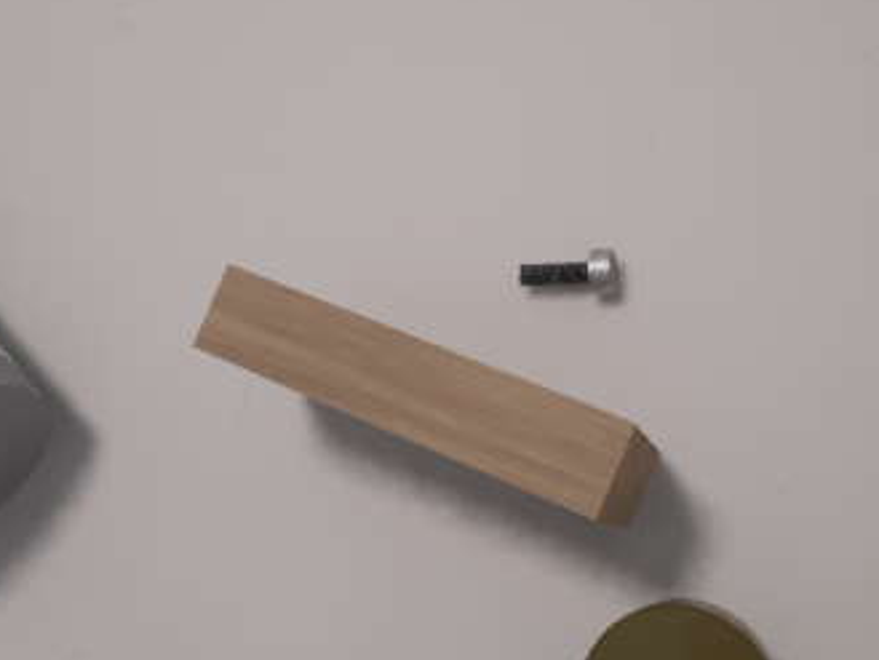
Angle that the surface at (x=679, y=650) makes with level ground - 0 deg
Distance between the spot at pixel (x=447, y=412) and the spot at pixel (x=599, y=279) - 2.6 inches
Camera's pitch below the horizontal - 69 deg
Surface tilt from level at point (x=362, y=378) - 0 deg
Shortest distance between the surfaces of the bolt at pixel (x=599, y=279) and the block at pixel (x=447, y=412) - 1.0 inches
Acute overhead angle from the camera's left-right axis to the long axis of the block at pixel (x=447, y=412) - 24 deg
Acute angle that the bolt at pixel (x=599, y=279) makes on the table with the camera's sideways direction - 2 deg
